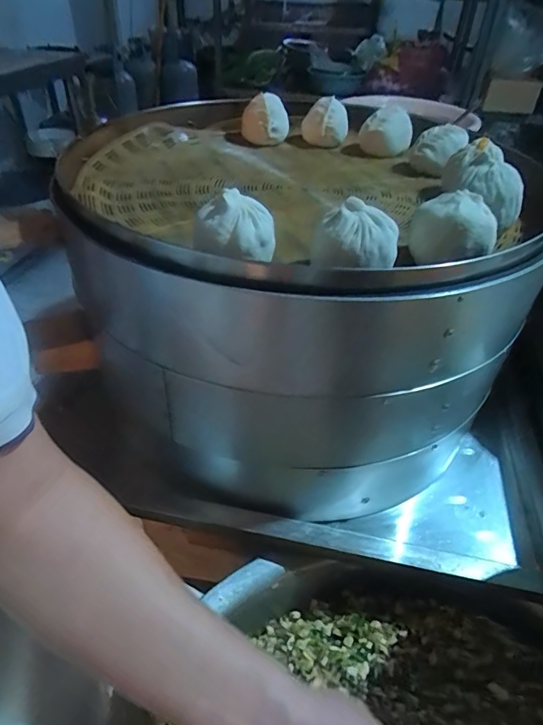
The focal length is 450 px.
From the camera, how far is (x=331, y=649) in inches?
17.04

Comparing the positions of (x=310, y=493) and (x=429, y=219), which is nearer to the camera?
(x=429, y=219)

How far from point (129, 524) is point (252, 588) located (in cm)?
17.2

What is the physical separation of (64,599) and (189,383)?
0.17 m

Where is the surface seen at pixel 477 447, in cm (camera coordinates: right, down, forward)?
(25.6, 10.5, 56.5)

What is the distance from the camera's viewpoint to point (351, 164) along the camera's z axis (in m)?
0.58

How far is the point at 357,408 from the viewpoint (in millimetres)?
367

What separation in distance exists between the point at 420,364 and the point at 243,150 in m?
0.40

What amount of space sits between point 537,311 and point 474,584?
0.32m

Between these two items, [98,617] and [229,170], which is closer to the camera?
[98,617]

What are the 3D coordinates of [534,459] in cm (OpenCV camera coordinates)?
(30.7, 11.3, 53.1)

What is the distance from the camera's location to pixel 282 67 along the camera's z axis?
2351 millimetres

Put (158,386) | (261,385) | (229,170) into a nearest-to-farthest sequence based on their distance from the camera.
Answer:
(261,385) < (158,386) < (229,170)

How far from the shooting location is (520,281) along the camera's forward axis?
0.34 metres

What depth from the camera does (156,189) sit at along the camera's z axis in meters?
0.48

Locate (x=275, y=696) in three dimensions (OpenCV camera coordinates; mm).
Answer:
(2, 212, 289)

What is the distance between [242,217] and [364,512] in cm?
32.2

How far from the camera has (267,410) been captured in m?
0.37

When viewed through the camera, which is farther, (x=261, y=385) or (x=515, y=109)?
(x=515, y=109)

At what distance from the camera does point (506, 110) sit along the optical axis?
85.99 inches

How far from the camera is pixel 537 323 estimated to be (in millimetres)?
555

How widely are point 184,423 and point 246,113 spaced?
1.465 feet

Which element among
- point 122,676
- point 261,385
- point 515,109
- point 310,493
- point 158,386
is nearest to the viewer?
point 122,676
